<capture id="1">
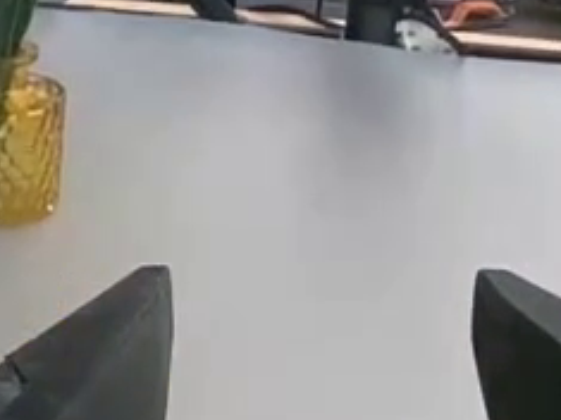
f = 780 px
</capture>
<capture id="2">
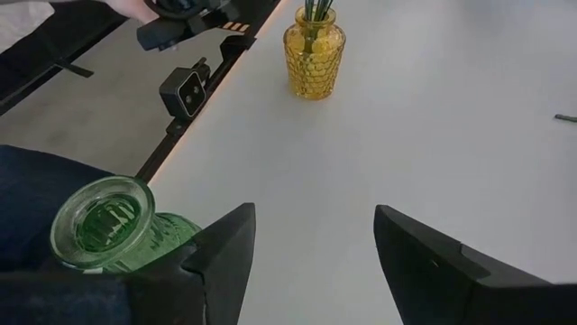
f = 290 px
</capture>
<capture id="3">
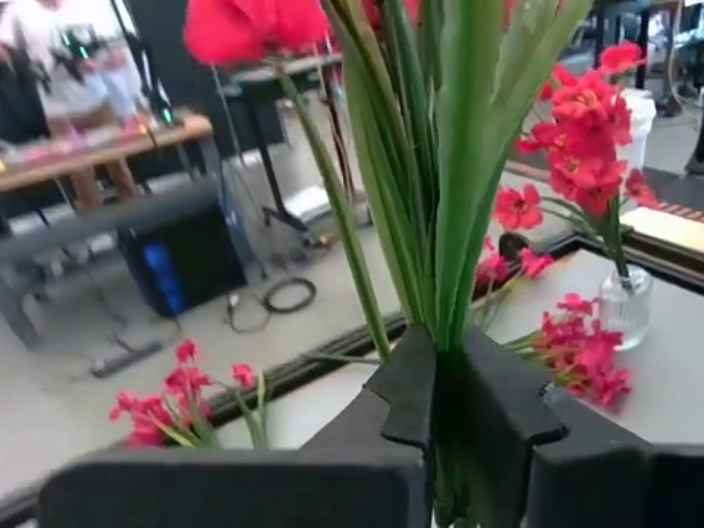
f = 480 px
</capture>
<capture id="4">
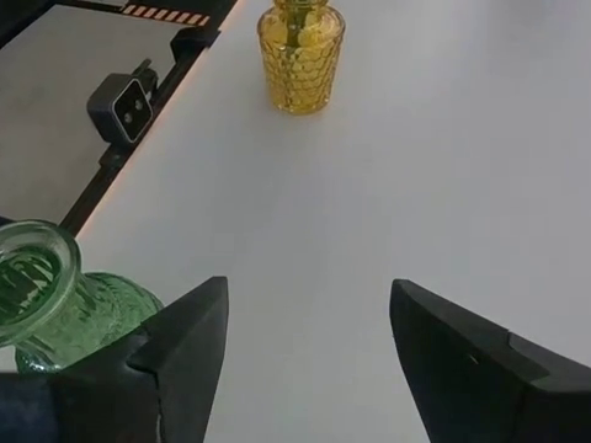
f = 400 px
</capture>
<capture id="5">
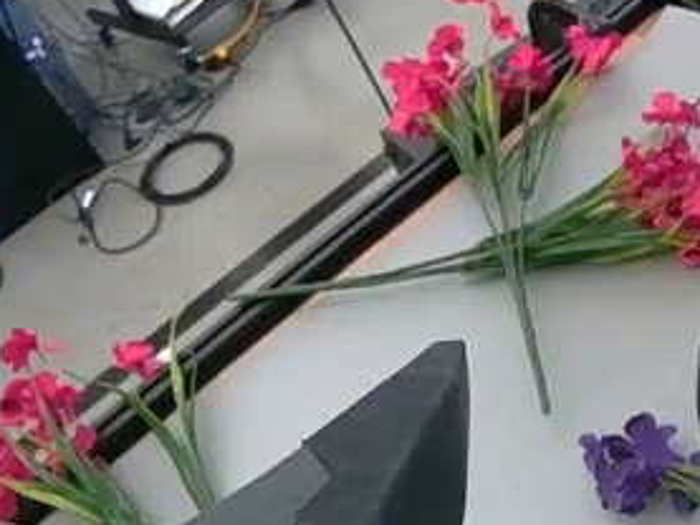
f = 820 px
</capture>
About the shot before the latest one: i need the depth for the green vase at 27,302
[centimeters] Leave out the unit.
14.2

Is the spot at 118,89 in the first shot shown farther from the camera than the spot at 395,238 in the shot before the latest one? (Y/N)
Y.

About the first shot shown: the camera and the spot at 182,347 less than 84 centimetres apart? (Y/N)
Y.

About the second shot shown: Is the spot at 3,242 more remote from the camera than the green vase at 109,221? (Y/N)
Y.

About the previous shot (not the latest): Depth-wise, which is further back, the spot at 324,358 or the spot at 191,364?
spot at 324,358

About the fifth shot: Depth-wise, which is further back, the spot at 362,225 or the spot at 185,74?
spot at 185,74

